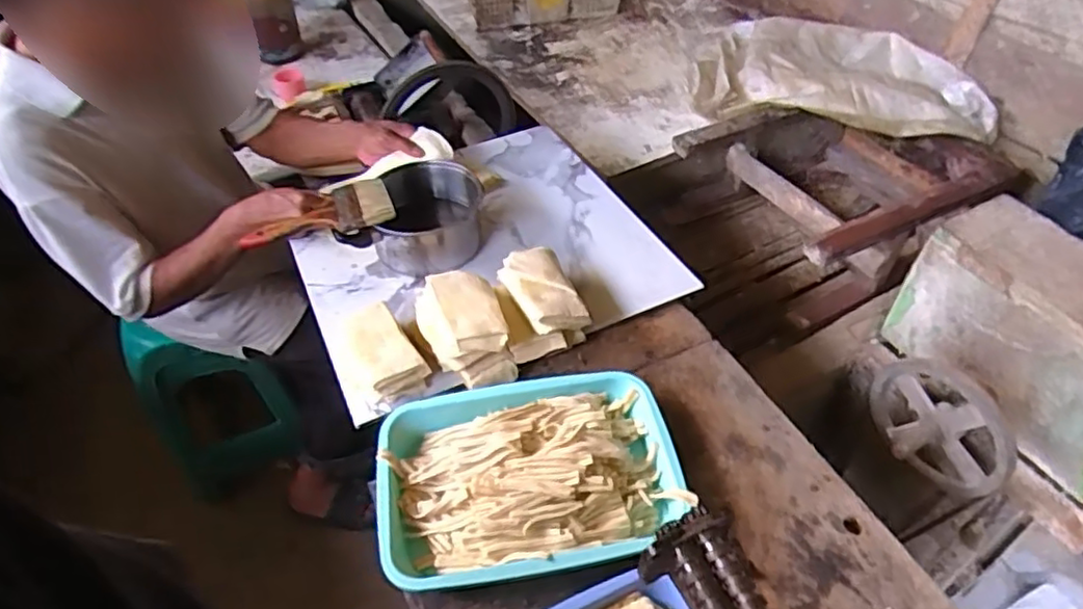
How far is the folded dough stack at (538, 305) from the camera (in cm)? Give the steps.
Opposite edges: (520, 249), (555, 352)
True size ≈ 13.8 cm
Size in pixels = √((555 - 520)² + (352 - 249)²) = 109 px
Focal length ≈ 690 px
Depth = focal length × true size / size in pixels = 690 × 13.8 / 109 = 87.4 cm
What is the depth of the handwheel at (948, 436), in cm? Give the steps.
Opposite edges: (873, 376), (1012, 473)
True size ≈ 22.9 cm
Size in pixels = √((1012 - 873)² + (473 - 376)²) = 169 px
Depth = focal length × true size / size in pixels = 690 × 22.9 / 169 = 93.5 cm
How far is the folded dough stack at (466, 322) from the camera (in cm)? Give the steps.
Opposite edges: (451, 271), (478, 388)
True size ≈ 14.7 cm
Size in pixels = √((478 - 451)² + (388 - 271)²) = 120 px
Depth = focal length × true size / size in pixels = 690 × 14.7 / 120 = 84.5 cm
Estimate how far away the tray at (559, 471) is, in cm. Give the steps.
Opposite edges: (375, 506), (676, 453)
True size ≈ 32.4 cm
Size in pixels = √((676 - 375)² + (506 - 453)²) = 306 px
Depth = focal length × true size / size in pixels = 690 × 32.4 / 306 = 73.1 cm
